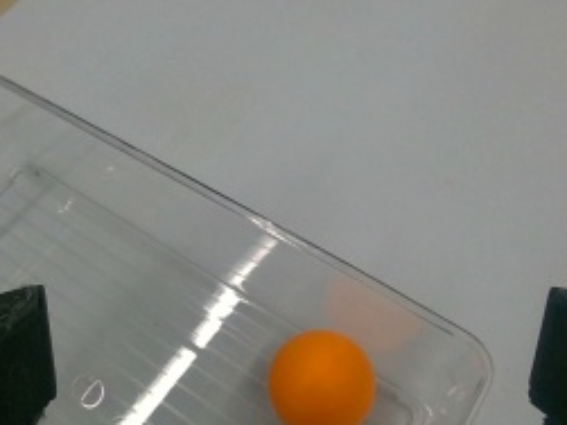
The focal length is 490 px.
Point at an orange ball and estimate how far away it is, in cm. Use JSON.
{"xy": [319, 371], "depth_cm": 17.6}
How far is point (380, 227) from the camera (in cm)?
24.7
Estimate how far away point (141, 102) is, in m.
0.307
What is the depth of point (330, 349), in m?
0.181
